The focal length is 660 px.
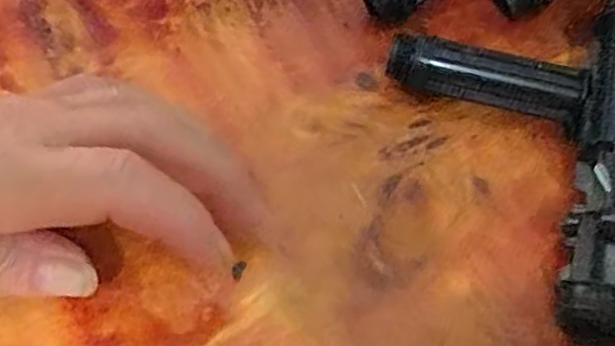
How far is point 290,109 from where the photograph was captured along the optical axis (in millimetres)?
277

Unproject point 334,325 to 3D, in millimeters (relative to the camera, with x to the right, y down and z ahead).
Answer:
(9, 51, 222)

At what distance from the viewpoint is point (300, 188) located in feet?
0.833

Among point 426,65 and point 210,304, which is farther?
point 426,65

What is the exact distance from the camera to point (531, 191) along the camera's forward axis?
25.6 centimetres

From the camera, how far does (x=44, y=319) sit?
0.706 ft

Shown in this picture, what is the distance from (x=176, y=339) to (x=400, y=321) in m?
0.074

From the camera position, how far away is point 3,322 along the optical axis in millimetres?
214

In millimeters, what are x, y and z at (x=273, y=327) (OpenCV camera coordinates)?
(-11, 52, 220)

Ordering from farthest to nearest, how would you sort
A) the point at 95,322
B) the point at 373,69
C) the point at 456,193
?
1. the point at 373,69
2. the point at 456,193
3. the point at 95,322

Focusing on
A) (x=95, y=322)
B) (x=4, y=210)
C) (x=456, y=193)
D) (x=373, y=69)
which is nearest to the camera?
(x=4, y=210)

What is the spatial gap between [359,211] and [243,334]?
2.52 inches

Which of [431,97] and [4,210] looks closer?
[4,210]

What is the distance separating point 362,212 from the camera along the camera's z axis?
0.815ft

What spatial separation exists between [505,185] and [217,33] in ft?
0.466

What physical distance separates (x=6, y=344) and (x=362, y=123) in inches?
6.07

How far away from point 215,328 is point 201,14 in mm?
154

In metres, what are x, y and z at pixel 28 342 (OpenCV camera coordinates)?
(-0.089, 0.054, 0.211)

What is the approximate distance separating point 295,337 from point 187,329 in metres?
0.036

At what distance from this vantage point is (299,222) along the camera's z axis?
245mm

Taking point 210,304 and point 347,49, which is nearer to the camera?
point 210,304

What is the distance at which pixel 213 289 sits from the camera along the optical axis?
22.6cm

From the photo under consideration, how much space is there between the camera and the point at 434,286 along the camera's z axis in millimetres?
232
